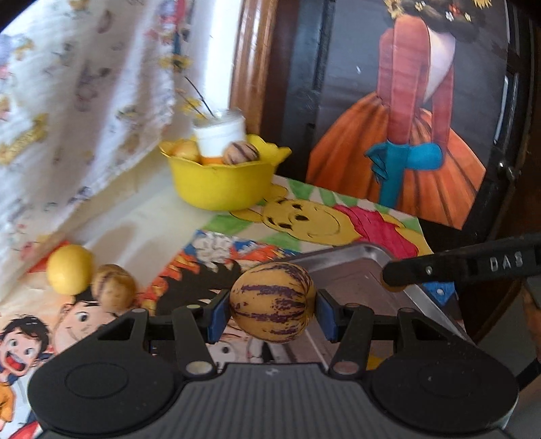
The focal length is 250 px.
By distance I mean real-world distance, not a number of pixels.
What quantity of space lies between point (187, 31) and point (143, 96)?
0.203m

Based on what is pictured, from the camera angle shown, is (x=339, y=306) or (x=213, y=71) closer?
(x=339, y=306)

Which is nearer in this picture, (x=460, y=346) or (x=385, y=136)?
(x=460, y=346)

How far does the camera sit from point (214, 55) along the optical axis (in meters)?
0.443

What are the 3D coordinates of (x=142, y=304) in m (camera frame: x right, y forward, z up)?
(-0.136, 0.230, -0.074)

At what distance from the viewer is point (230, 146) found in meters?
0.331

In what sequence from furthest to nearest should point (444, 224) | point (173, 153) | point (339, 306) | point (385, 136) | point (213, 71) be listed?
point (444, 224)
point (385, 136)
point (213, 71)
point (173, 153)
point (339, 306)

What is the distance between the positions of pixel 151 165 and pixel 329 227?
1.116 feet

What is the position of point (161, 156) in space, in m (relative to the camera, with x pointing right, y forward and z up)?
(-0.211, 0.427, 0.147)

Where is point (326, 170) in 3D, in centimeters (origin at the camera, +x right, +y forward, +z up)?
(16.4, 74.8, 19.8)

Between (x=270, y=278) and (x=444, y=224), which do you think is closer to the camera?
(x=270, y=278)

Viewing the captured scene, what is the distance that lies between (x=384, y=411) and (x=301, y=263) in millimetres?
267

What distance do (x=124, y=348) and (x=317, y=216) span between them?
417mm

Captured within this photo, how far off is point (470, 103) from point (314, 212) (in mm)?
649

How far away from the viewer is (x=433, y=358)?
5.6 cm

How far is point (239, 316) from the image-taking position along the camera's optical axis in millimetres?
131

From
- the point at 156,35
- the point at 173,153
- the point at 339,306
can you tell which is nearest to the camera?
the point at 339,306

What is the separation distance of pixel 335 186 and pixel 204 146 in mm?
508

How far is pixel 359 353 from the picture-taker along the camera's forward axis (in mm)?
66

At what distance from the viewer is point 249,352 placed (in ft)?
0.682

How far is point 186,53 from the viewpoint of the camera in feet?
1.233

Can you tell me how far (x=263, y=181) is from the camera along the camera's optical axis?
392 millimetres

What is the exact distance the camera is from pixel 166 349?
189 millimetres
